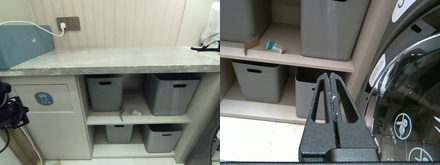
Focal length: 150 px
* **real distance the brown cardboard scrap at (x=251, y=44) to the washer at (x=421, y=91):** 70.3cm.
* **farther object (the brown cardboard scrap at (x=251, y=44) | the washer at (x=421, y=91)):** The brown cardboard scrap.
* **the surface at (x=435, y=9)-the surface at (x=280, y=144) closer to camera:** The surface at (x=435, y=9).
